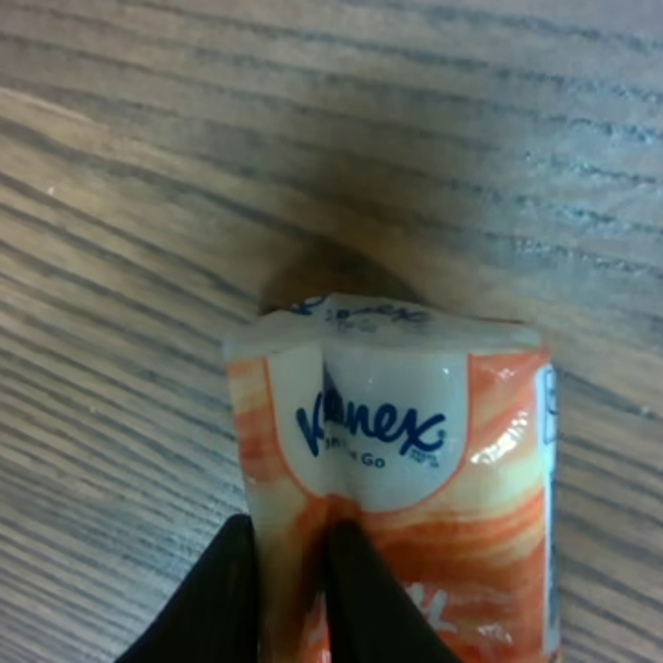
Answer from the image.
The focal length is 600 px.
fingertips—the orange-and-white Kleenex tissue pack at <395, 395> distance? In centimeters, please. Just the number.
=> 3
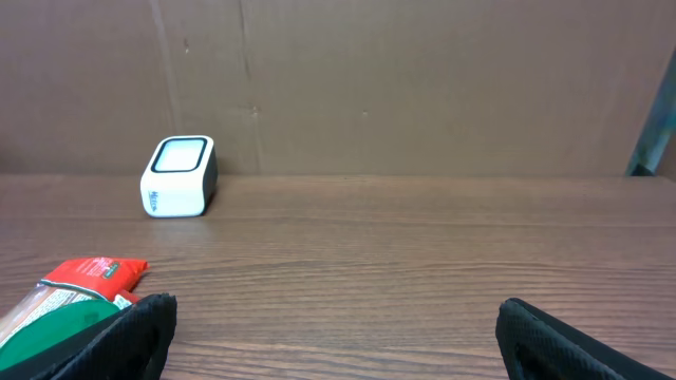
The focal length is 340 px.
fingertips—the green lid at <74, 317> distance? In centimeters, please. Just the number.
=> 22
